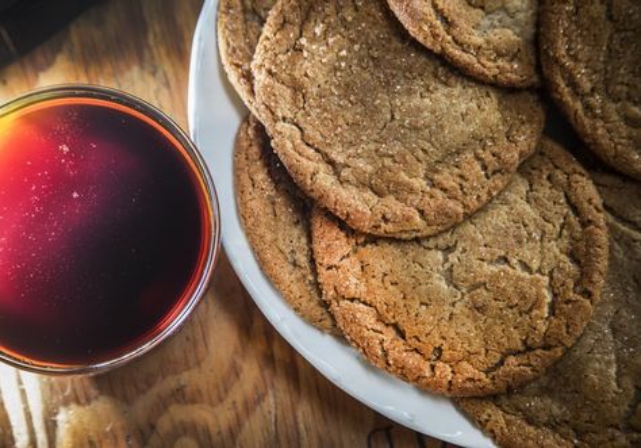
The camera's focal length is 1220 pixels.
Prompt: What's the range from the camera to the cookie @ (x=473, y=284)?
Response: Depth: 36.3 cm.

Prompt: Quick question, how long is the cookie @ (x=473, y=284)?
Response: Estimated 8.3 cm.

